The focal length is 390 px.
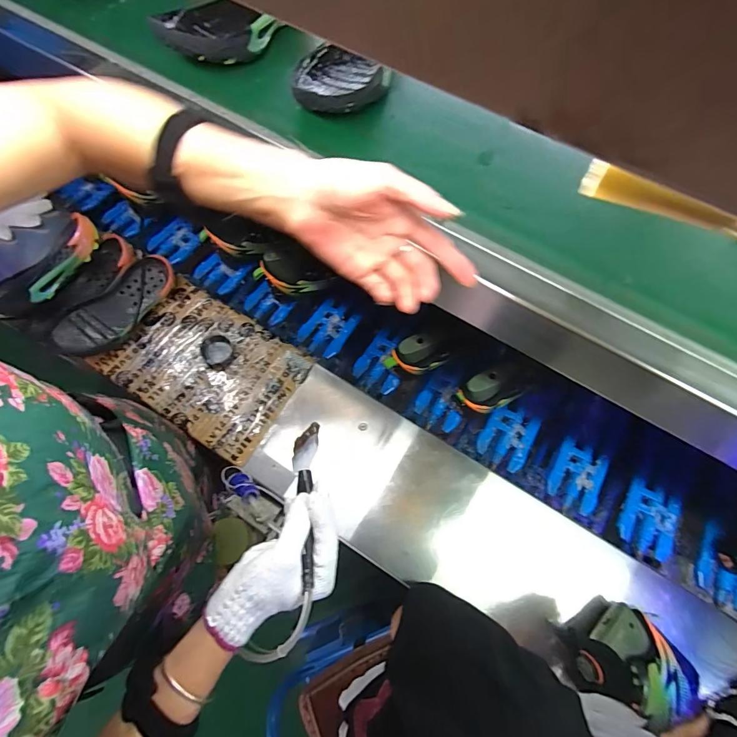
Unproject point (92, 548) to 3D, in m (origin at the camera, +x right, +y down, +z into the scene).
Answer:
(-0.168, 0.109, 0.238)

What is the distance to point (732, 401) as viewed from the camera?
34.9 centimetres

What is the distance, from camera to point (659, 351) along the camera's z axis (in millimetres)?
366

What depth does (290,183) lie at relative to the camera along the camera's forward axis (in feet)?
0.952

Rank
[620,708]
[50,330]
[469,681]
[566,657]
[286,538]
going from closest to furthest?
[286,538] < [469,681] < [620,708] < [566,657] < [50,330]

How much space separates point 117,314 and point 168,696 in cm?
63.5

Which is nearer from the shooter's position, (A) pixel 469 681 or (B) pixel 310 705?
(A) pixel 469 681

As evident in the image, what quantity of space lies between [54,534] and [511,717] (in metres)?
0.428

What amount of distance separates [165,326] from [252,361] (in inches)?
7.55

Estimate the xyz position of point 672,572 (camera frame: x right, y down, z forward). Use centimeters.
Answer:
(59.5, 39.9, 76.3)

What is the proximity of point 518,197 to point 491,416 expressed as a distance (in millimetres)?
443

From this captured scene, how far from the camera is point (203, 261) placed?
86.6 centimetres

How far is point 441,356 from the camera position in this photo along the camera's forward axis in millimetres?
723

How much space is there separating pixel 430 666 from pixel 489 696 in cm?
7.5

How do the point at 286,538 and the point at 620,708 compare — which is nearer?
the point at 286,538

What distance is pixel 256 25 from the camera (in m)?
0.482

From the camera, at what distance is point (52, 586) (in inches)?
8.34

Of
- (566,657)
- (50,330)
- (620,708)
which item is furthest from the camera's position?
(50,330)

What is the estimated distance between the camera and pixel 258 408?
71.8 centimetres

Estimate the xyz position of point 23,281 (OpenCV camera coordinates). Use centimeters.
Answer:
(-66.8, -16.9, 75.6)

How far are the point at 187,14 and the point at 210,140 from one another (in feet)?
1.165

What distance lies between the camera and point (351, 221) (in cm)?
31.1

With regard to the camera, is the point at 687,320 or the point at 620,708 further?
the point at 620,708
